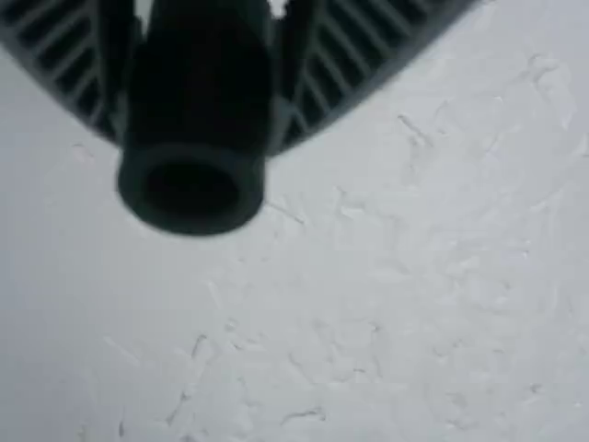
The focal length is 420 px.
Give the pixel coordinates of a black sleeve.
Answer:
(192, 184)

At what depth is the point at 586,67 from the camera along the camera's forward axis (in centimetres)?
19.9
